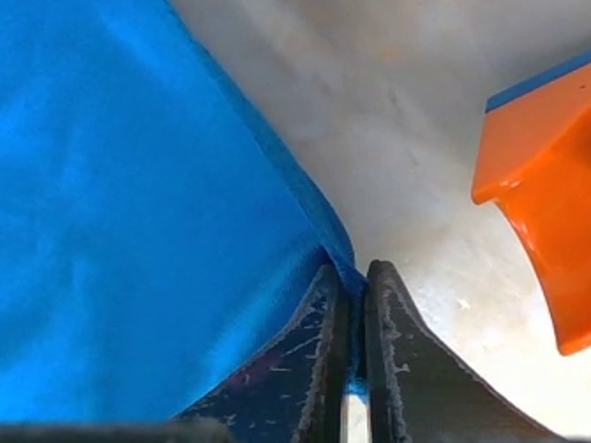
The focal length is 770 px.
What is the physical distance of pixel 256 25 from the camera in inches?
6.66

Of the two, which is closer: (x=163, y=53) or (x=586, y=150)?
(x=586, y=150)

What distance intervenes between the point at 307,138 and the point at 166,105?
0.112ft

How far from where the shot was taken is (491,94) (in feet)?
0.524

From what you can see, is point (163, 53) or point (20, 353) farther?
point (20, 353)

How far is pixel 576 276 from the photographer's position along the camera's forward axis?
4.64 inches

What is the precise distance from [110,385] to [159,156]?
7.0 cm

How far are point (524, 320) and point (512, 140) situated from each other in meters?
0.075

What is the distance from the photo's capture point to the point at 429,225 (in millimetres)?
177

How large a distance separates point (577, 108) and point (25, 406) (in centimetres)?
18.0

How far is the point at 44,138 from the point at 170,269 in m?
0.045

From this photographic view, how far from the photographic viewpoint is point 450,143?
6.59 inches

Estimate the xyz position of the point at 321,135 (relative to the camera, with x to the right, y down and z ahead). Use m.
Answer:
(0.006, -0.020, 0.176)

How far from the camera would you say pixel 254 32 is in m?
0.170

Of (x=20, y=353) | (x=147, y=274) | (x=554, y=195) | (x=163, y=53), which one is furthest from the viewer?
(x=20, y=353)

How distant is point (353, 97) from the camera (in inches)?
6.68

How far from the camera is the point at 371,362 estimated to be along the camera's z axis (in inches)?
3.73

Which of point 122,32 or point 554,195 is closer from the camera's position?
point 554,195

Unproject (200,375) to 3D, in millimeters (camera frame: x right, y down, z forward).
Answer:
(-24, 40, 209)

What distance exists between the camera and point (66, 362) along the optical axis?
221 mm

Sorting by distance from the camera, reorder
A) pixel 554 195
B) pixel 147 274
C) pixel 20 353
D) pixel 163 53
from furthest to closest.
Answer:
pixel 20 353, pixel 147 274, pixel 163 53, pixel 554 195

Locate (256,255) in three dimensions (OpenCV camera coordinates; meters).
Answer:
(-0.009, 0.008, 0.190)
